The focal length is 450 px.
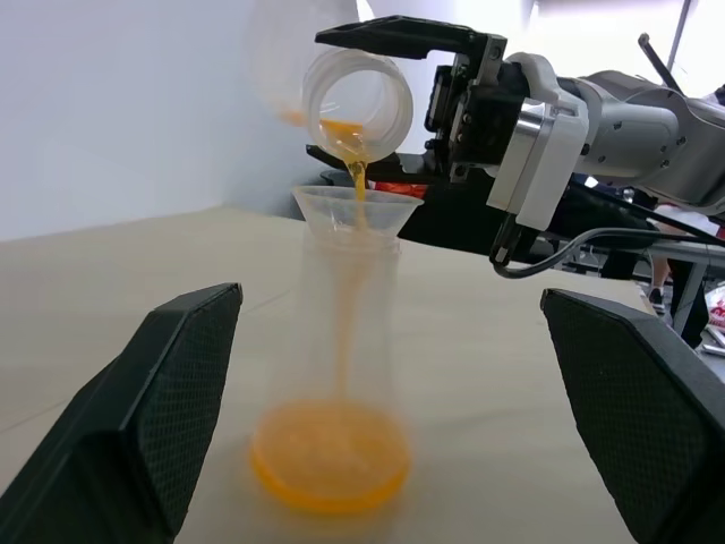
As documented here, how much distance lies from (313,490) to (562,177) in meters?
0.191

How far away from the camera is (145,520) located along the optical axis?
0.064 metres

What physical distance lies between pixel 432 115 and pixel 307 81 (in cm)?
7.6

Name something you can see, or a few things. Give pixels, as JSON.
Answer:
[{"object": "small clear funnel", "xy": [357, 210]}, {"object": "orange liquid", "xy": [359, 186]}, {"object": "bottle", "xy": [346, 329]}]

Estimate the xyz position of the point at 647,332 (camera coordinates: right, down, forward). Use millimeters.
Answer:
(45, 9, 70)

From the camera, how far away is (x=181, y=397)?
6.8cm

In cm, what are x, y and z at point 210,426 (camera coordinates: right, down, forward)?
(-2.8, 2.8, 8.1)

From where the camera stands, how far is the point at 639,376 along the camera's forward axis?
68 mm

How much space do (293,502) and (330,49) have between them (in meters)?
0.223

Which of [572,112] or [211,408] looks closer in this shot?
[211,408]

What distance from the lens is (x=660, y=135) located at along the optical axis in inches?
9.44

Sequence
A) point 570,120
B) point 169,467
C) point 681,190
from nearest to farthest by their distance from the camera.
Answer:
point 169,467 < point 570,120 < point 681,190

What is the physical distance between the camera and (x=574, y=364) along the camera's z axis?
86 mm

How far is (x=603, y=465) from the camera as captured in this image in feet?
0.253

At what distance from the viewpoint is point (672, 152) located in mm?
249

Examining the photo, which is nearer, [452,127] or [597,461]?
[597,461]

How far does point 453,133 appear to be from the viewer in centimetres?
22.1
